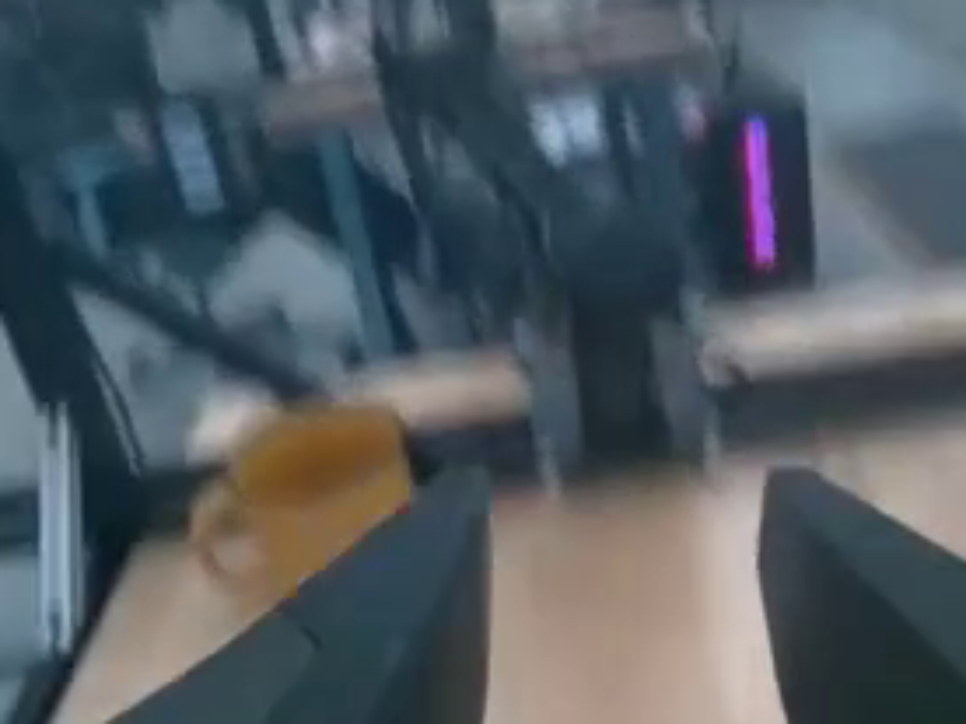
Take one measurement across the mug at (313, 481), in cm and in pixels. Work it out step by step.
Physical span ≈ 14.9 cm
Edges: (208, 562), (397, 418)
Span in the image = √((397 - 208)² + (562 - 418)²) = 238 px
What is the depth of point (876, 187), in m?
3.371
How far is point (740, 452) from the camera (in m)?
0.760
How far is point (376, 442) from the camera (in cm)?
71.0
